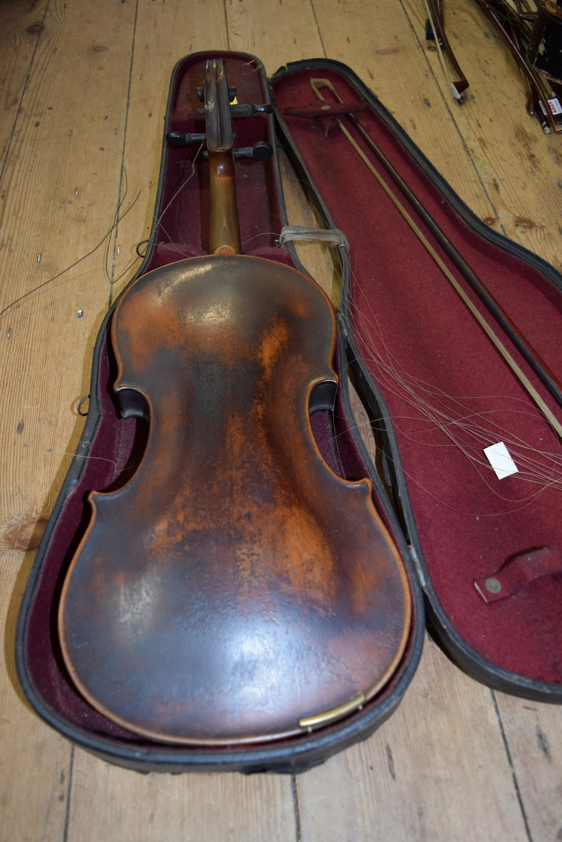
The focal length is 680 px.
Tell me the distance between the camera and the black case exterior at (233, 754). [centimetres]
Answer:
54.2
